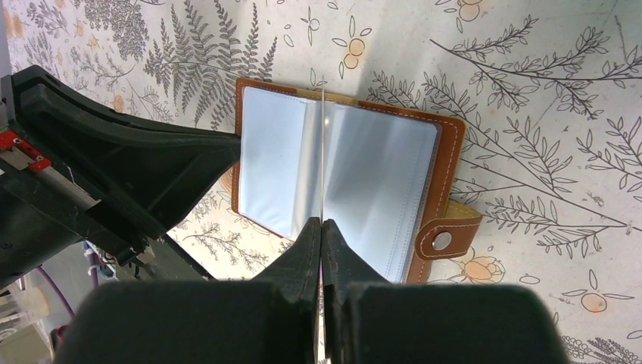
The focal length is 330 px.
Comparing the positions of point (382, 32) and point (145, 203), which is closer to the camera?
point (382, 32)

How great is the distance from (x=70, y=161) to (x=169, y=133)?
5.5 centimetres

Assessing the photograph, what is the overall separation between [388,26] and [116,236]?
182 millimetres

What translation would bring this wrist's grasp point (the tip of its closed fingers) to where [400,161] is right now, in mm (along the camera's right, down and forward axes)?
(43, -31, 31)

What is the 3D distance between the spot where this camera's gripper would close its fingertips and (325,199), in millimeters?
63

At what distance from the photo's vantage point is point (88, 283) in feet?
1.610

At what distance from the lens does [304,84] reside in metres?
0.205

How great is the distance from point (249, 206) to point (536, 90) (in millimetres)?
187

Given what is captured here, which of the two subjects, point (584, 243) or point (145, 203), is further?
point (145, 203)

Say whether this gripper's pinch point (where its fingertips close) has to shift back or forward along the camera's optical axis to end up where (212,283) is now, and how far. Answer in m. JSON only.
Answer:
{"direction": "back", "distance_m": 0.116}

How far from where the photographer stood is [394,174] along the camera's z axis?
0.184 metres

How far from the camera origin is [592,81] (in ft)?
0.428

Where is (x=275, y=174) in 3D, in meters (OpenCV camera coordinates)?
(-0.033, -0.007, 0.222)

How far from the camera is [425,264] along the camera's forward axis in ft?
0.605

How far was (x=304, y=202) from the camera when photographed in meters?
0.217

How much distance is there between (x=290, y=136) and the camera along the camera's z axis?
0.209 m

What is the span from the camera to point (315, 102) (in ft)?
0.646

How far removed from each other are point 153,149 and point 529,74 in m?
0.195

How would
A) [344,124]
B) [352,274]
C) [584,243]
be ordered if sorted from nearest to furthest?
[352,274], [584,243], [344,124]

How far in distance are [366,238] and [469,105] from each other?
9.6 centimetres

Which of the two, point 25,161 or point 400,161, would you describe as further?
point 400,161

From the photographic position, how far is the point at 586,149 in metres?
0.136

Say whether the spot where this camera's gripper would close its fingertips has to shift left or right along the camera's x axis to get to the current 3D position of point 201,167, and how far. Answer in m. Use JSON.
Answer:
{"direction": "left", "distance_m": 0.080}

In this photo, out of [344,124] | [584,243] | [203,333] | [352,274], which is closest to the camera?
[203,333]

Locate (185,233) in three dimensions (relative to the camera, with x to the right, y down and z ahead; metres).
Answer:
(-0.135, 0.047, 0.319)

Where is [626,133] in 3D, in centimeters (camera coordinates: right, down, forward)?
(12.0, -2.1, 12.8)

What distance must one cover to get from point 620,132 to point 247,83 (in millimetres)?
204
